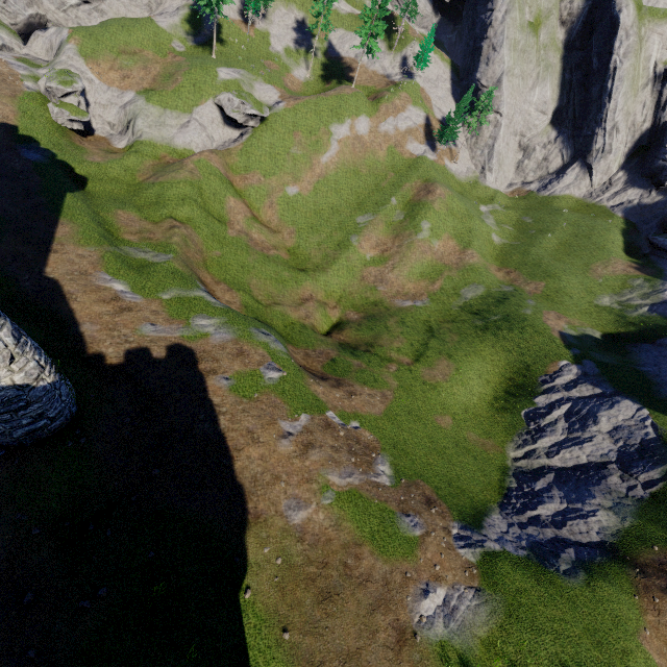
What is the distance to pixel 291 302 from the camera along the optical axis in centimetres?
3931

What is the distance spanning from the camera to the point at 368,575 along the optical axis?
1652 centimetres

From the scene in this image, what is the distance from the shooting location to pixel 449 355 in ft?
119

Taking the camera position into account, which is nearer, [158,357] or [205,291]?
[158,357]

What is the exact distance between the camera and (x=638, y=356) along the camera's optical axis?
118 feet

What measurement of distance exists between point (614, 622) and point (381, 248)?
42.2m

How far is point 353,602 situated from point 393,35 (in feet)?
276

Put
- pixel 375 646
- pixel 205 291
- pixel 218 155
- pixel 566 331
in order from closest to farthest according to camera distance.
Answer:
pixel 375 646 → pixel 205 291 → pixel 566 331 → pixel 218 155

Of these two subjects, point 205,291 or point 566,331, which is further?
point 566,331

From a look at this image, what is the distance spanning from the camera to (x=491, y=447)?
30062 millimetres

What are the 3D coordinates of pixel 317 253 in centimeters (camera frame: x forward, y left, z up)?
(4638, 225, 1109)

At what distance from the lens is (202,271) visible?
3419cm

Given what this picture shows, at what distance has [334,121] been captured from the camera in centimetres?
5319

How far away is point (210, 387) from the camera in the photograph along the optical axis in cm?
2191

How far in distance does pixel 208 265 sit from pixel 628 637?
40755 millimetres

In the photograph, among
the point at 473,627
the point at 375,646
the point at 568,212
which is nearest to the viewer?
the point at 375,646

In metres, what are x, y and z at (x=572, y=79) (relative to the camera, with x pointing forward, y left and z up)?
(60.94, -43.70, 46.37)

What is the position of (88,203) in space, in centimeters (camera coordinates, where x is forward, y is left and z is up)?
(3306, 2433, 1286)

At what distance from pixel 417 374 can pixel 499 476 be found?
11354mm

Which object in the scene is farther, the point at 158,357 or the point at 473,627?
the point at 158,357

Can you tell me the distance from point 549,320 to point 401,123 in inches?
1637

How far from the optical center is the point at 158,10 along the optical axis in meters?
53.0

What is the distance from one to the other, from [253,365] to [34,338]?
41.7 ft
